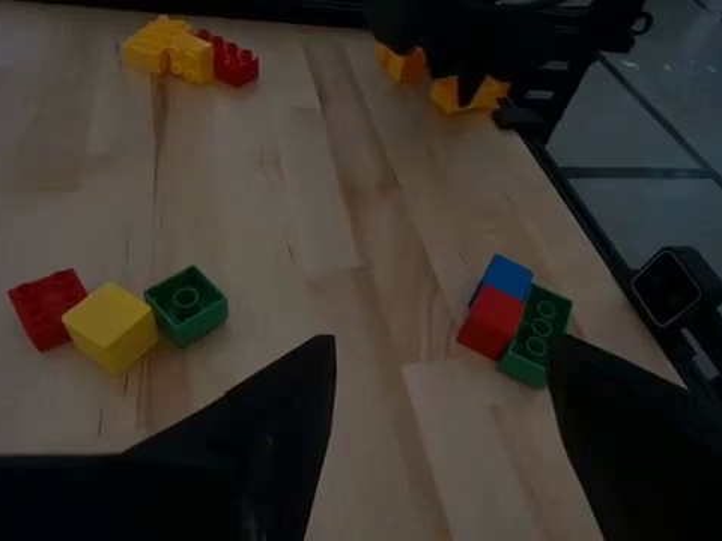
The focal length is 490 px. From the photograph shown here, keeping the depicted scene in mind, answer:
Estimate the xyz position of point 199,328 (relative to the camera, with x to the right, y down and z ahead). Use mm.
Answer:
(-89, 32, 278)

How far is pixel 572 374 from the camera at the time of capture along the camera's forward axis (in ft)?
0.292

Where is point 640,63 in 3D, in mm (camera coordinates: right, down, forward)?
(1814, -1348, 3013)

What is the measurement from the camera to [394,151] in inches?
17.12

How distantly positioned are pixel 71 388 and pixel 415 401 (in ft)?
0.599

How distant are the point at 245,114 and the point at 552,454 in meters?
0.359

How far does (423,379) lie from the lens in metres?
0.292

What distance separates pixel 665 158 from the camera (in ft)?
7.520

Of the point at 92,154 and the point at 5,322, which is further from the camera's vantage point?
the point at 92,154

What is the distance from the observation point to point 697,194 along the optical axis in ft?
7.012

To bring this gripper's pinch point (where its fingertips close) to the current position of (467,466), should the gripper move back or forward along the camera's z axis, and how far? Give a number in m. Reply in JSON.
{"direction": "forward", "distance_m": 0.154}

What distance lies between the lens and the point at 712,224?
78.74 inches

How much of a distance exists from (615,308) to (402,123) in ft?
0.834

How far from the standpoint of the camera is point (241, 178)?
381 millimetres

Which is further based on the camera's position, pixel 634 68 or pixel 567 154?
pixel 634 68

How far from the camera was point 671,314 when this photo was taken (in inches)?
12.76

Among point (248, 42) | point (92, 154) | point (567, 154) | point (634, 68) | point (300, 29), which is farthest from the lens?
point (634, 68)

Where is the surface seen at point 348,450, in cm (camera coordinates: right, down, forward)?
(-0.6, 9.6, 25.9)

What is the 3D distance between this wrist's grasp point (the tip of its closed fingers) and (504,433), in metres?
0.196

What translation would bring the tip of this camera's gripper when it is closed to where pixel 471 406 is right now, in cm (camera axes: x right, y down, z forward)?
(4.7, 6.1, 17.7)

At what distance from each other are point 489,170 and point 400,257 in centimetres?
14.9

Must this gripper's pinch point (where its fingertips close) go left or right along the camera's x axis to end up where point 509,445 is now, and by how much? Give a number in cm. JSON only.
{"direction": "right", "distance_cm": 6.6}

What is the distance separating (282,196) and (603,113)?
8.604 ft

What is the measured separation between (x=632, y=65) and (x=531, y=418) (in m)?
3.449

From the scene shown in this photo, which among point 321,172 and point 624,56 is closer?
point 321,172

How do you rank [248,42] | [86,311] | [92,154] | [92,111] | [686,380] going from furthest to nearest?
[248,42] → [92,111] → [92,154] → [686,380] → [86,311]

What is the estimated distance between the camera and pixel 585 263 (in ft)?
1.250
